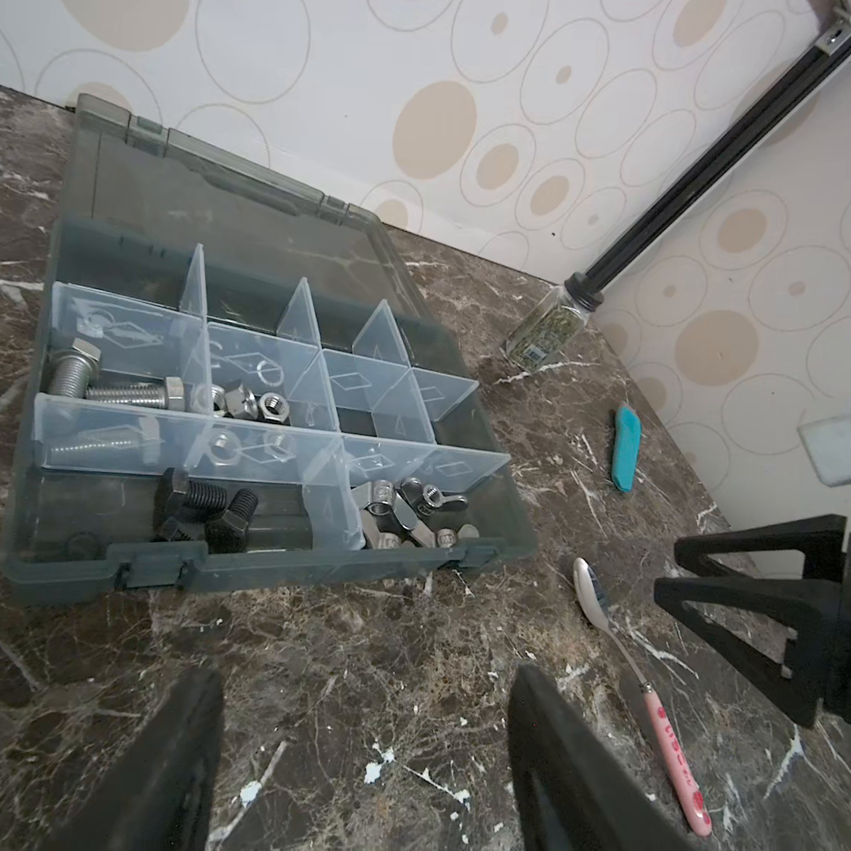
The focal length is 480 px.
- With columns numbered from the right edge, is the column shift that would bring the dark screw at x=181, y=491 to the centre negative or positive?
- Negative.
- After giving the photo a quarter turn to the left, is the gripper above or below the dark screw at x=181, y=491?
- Above.
